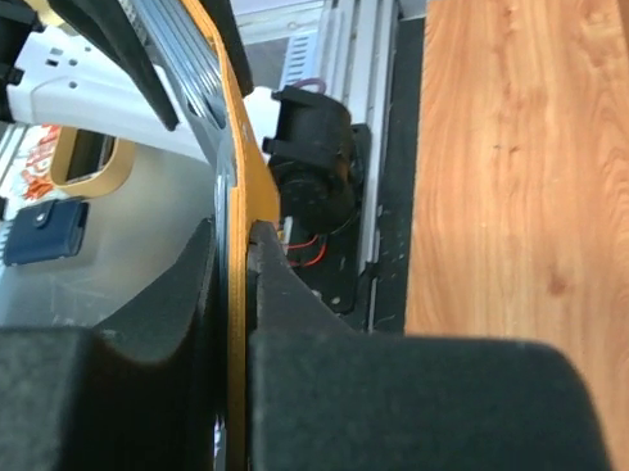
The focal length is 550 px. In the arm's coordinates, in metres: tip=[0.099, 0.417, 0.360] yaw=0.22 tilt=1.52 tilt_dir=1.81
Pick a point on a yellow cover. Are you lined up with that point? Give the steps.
Yellow cover: at (238, 240)
Spot straight below the gripper: (417, 449)
Offset right in the picture ~ 0.011 m (measured in the arm's xy plane; from this camera angle, the point appears left of the landing spot)
Offset up in the picture ~ -0.019 m (measured in the arm's xy plane; from this camera angle, the point appears above the landing spot)
Picture right, in the arm's axes = (cos(yaw), sin(yaw)) = (cos(0.22), sin(0.22)) = (0.976, 0.218)
Picture up, in the arm's axes = (-sin(yaw), cos(yaw)) = (-0.218, 0.976)
Move = offset right * picture right + offset up * picture up = 0.011 * (0.976, 0.218) + (-0.019) * (-0.218, 0.976) = (0.015, -0.016) m
Target = tip + move = (0.099, 0.417) + (0.015, -0.016) = (0.114, 0.401) m
Length of the move = sqrt(0.015**2 + (-0.016)**2) = 0.022 m
Lined up (within 0.02 m)? 0.022 >= 0.02, so no
